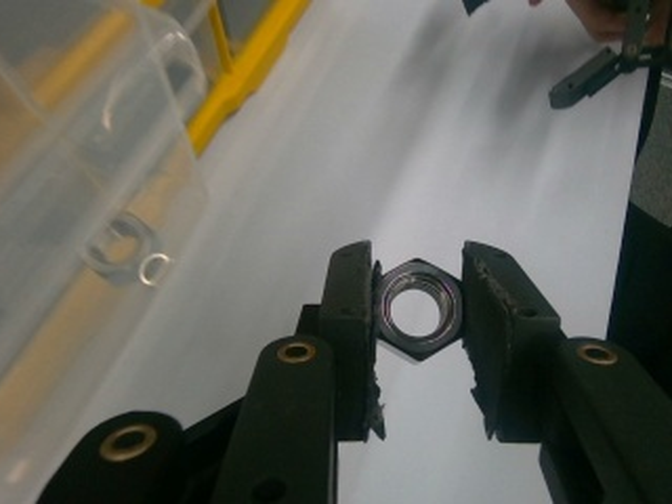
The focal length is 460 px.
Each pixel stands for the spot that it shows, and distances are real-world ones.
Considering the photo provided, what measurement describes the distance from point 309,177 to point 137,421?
0.856 feet

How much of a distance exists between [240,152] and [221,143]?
0.048ft

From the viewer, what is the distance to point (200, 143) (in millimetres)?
305

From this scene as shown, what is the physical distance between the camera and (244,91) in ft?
1.05

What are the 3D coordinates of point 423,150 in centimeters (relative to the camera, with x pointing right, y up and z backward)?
(6.4, 7.4, -32.4)

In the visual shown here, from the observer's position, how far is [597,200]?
0.31m

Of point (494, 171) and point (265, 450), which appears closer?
point (265, 450)

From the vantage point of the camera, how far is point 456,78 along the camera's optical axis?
35.1cm

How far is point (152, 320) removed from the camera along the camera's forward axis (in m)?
0.27

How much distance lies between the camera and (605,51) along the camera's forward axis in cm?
24.6

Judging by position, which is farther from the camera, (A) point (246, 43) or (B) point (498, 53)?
(B) point (498, 53)

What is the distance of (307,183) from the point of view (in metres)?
0.31

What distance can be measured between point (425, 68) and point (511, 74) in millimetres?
71

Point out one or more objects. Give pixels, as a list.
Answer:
- clear drawer [47,211]

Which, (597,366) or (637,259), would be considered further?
(637,259)

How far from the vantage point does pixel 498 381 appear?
76 millimetres

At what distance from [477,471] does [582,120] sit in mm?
270

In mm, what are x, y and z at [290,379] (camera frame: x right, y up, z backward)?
(-6, -18, -66)
